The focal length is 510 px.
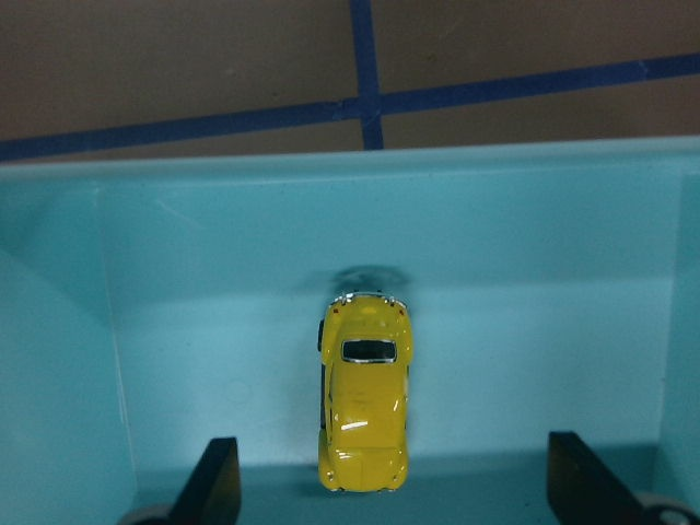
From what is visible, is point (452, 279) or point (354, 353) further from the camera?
point (452, 279)

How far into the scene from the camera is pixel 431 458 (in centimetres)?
27.5

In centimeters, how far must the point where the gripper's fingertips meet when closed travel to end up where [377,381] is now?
6.8

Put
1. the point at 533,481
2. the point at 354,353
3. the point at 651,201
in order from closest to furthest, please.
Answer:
the point at 354,353, the point at 651,201, the point at 533,481

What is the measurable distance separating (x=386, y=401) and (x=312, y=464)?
78mm

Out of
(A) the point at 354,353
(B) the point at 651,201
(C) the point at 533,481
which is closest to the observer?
(A) the point at 354,353

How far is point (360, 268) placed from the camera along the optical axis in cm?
25.9

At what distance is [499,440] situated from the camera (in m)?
0.27

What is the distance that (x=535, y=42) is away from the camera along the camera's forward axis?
10.08 inches

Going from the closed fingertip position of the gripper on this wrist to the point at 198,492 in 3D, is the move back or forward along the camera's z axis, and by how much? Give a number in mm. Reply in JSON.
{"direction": "back", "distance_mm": 46}

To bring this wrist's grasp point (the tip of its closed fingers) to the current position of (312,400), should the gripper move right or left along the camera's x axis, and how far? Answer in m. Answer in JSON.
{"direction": "left", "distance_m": 0.035}

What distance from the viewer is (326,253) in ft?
0.85

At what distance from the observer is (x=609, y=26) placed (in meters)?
0.26

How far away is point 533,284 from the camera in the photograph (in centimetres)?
25.9

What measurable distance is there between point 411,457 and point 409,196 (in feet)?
0.46

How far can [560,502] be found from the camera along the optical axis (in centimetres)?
13.8

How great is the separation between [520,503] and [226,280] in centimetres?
19.9

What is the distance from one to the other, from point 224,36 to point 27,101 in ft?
0.35

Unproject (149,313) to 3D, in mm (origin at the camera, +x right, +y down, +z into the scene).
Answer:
(-107, 28, 262)

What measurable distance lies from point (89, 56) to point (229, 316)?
0.15 m

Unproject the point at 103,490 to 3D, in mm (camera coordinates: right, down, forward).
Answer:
(-128, 117, 255)

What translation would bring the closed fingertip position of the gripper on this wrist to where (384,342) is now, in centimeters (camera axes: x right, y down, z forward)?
(0.2, -2.2, 6.8)

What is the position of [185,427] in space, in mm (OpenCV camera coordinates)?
(-93, 91, 273)

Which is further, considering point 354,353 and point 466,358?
point 466,358

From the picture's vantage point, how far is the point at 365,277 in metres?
0.26

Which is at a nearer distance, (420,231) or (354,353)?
(354,353)

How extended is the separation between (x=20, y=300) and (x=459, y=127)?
0.715 feet
